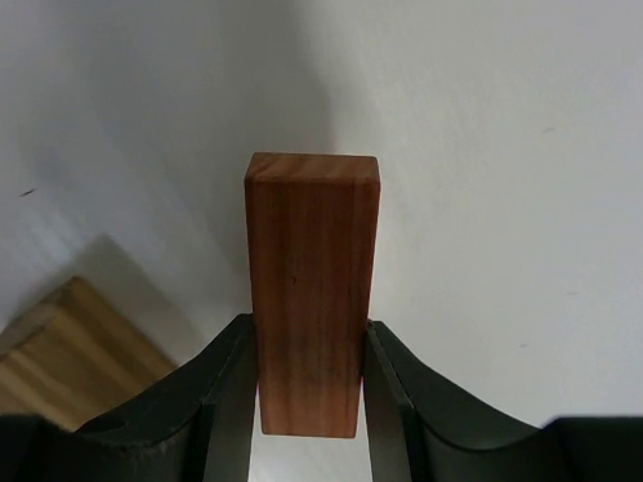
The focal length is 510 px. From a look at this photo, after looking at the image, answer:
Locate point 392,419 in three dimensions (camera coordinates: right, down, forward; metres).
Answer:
(0.012, 0.031, 0.088)

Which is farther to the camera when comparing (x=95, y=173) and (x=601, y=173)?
(x=601, y=173)

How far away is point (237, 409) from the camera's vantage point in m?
0.107

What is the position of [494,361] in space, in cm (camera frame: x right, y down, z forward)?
(6.3, 4.4, 18.5)

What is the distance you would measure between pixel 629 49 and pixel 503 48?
40mm

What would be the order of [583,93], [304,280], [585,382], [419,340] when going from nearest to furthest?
1. [304,280]
2. [583,93]
3. [419,340]
4. [585,382]

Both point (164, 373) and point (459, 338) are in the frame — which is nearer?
point (164, 373)

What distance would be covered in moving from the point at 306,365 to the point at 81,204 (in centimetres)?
7.6

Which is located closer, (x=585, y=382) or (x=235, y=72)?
(x=235, y=72)

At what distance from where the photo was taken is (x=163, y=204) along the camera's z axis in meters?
0.143

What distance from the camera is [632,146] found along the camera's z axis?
0.162m

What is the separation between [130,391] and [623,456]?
133 mm

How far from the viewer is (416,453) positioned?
0.070 meters

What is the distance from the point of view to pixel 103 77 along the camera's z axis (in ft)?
0.423

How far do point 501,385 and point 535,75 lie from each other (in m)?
0.111

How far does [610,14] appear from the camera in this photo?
0.478ft

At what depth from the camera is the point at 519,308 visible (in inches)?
7.01

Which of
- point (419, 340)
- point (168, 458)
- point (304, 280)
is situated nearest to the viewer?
point (168, 458)

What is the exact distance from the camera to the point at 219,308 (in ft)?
0.518

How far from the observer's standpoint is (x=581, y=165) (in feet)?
0.530

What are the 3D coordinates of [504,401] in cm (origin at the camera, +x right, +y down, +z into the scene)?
(7.1, 6.2, 19.3)

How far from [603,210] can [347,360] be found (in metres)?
0.102

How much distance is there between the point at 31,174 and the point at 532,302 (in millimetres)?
163
